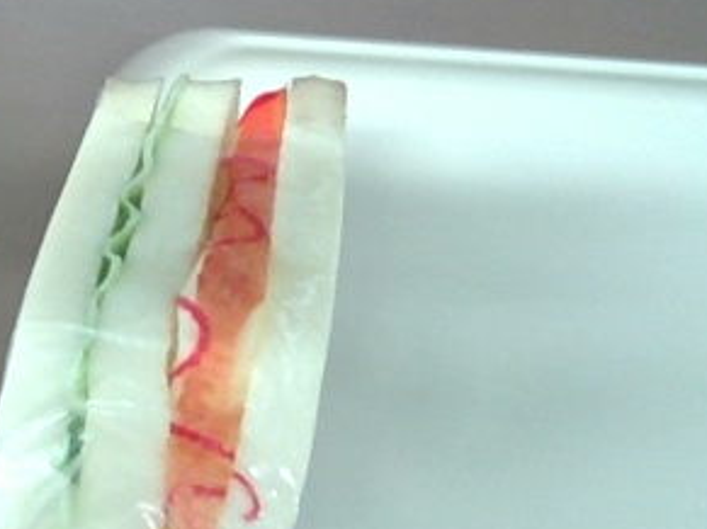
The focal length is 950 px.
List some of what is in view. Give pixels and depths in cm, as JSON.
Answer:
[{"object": "sandwich", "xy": [171, 435], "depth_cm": 12.1}]

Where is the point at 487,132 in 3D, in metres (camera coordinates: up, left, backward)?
(0.035, -0.034, -0.263)

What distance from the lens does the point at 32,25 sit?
0.244 meters

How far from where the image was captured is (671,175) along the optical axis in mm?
272

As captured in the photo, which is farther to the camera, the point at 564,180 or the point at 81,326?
the point at 564,180

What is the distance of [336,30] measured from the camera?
0.832 ft

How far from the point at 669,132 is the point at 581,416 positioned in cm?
8.3

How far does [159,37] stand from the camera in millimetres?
248

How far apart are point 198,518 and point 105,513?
1.2 centimetres

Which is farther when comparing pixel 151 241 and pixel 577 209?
pixel 577 209

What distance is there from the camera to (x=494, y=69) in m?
0.259

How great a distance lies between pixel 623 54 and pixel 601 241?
0.050m

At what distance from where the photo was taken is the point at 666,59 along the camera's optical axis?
10.45 inches

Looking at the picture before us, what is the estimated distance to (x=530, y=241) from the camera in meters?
0.272

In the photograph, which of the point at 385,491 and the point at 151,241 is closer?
the point at 151,241

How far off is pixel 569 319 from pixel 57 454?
0.189 metres

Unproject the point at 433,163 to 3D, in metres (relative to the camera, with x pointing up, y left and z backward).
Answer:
(0.027, -0.020, -0.263)

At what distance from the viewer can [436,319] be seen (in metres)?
0.274
